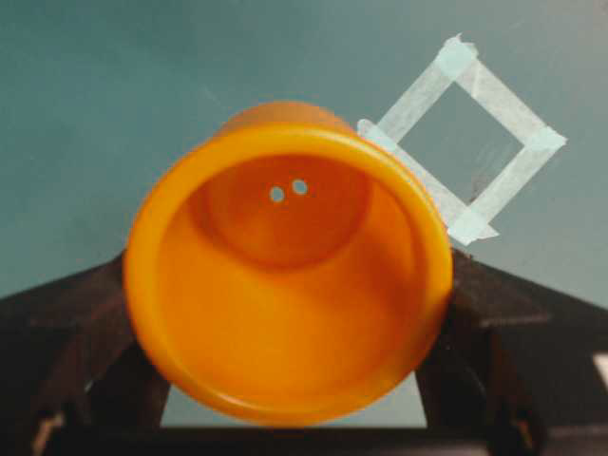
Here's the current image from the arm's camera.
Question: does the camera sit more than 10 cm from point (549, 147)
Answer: yes

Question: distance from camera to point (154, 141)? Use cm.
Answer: Point (154, 141) sits about 24.4 cm away.

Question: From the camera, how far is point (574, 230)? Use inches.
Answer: 10.3 in from the camera.

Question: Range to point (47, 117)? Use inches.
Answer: 9.4 in or so.

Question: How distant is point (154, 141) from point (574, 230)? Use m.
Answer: Looks like 0.183 m.

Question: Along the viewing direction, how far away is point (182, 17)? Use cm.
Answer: 23.3 cm or so.

